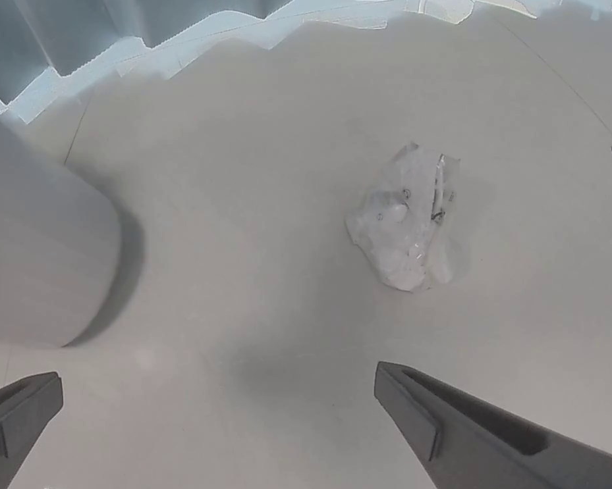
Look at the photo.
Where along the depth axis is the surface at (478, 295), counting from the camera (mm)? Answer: That's 302mm.
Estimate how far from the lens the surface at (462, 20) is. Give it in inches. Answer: About 21.3in.
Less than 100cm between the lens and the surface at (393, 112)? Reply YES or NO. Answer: YES
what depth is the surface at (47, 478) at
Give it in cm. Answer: About 22.4cm from the camera.
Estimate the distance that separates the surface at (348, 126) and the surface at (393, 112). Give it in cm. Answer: That's roughly 6.5cm.
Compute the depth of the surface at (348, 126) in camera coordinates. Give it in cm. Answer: 41.9cm.
